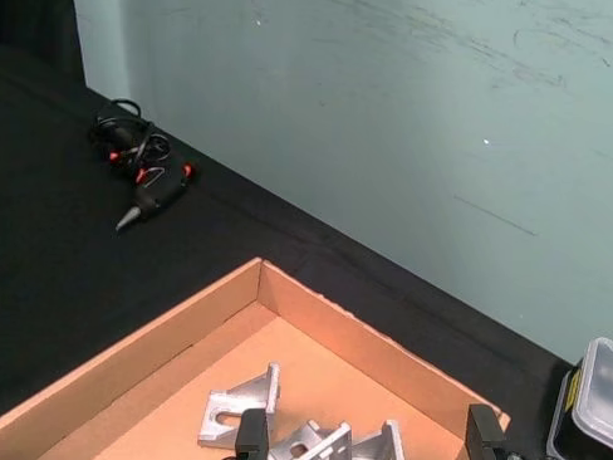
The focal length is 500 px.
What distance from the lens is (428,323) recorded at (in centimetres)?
39.6

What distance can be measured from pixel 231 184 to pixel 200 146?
0.499 m

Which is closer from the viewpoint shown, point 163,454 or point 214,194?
point 163,454

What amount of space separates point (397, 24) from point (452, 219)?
27.2 centimetres

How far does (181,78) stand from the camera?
93.7 centimetres

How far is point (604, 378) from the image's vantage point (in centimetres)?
30.9

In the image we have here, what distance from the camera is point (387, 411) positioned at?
1.051 ft

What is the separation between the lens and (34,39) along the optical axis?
0.988 m

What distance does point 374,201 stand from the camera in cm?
77.2

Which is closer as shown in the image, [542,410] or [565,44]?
[542,410]

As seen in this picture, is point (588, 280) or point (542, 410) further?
point (588, 280)

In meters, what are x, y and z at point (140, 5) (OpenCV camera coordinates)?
(-0.303, -0.409, 0.929)

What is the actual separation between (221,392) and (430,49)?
50.9 cm

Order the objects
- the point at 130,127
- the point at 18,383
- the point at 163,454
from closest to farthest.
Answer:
the point at 163,454 → the point at 18,383 → the point at 130,127

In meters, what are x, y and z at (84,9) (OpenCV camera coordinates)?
(-0.449, -0.447, 1.039)

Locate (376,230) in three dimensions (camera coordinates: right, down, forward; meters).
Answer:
(0.113, 0.001, 0.793)

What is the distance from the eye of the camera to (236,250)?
0.429 m

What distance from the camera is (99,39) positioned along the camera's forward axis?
104.5 cm

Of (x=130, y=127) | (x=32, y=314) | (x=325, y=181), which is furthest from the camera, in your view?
(x=325, y=181)

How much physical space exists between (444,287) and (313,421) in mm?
497

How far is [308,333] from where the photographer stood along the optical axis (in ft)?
1.188

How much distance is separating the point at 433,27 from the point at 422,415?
0.483 m

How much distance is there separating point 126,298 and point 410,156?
18.30 inches
